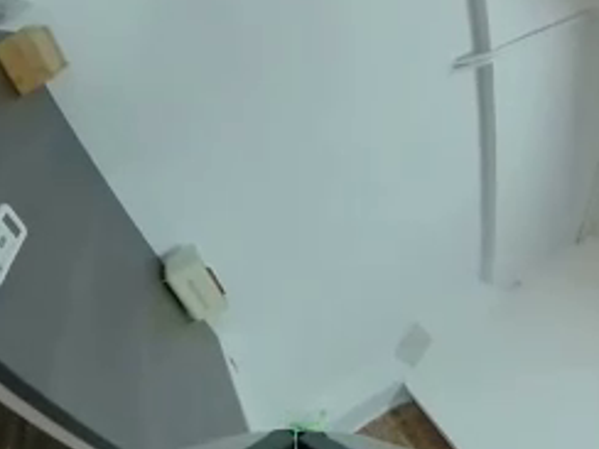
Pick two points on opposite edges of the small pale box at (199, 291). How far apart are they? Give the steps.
Actual size ≈ 25.6 cm
Edges: (167, 251), (219, 317)
Size in pixels = sqrt((219 - 167)^2 + (317 - 251)^2) = 84 px
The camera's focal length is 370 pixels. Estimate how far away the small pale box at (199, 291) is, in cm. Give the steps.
Depth = focal length * actual size / size in pixels = 370 * 25.6 / 84 = 112.8 cm
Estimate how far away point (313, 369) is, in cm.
175.3
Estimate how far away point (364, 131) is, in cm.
119.6
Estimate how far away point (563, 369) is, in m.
1.628
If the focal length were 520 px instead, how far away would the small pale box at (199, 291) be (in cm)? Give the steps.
Depth = focal length * actual size / size in pixels = 520 * 25.6 / 84 = 158.5 cm
